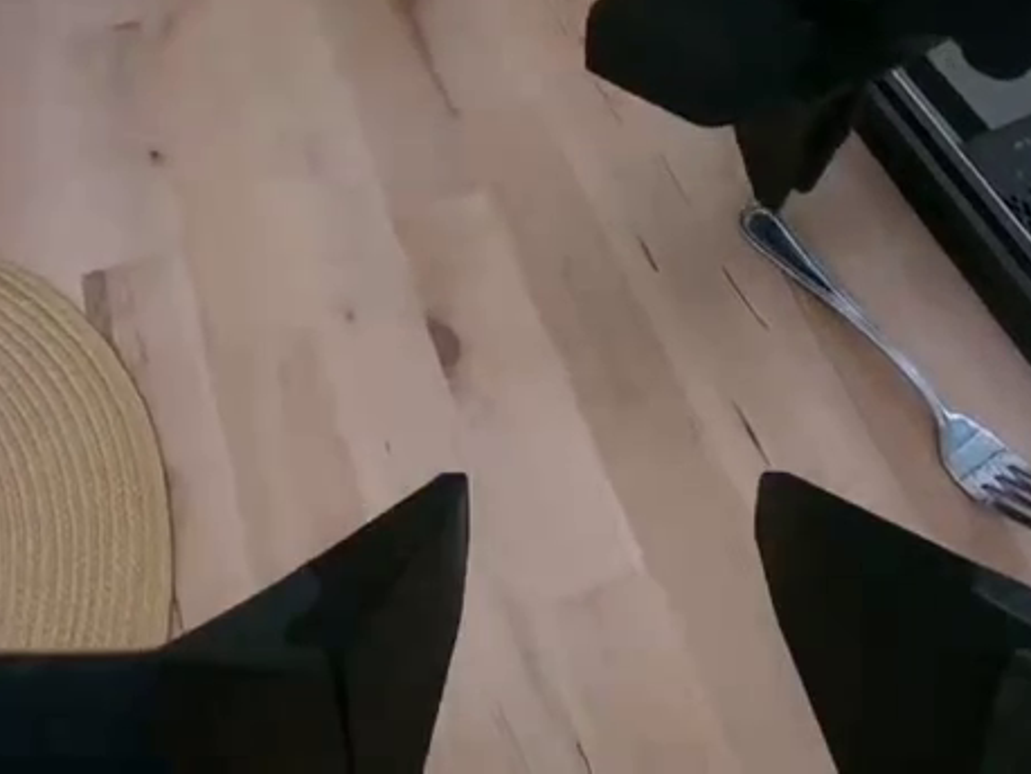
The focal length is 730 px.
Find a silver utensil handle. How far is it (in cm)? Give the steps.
Location: (766, 230)
Edge pixels: (745, 210), (949, 414)
Apparent span = √((949 − 745)² + (414 − 210)²) = 288 px
Real span ≈ 12.1 cm
Distance from the camera = focal length × real span / apparent span = 730 × 12.1 / 288 = 30.7 cm
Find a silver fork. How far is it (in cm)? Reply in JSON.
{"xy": [991, 471], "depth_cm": 27.6}
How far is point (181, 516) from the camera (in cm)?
26.3
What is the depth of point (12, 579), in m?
0.251
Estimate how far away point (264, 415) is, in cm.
28.2
